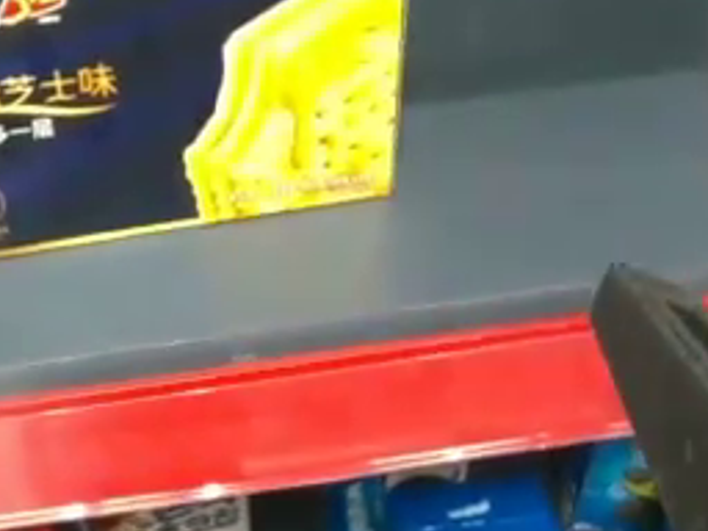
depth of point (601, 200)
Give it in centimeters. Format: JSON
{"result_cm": 34.4}

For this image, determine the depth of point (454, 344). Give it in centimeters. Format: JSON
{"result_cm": 29.1}

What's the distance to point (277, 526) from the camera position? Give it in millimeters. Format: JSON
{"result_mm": 684}

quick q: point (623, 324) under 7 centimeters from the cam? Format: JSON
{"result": false}

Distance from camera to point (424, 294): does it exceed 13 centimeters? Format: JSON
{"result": true}

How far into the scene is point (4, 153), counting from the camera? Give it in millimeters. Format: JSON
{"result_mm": 278}

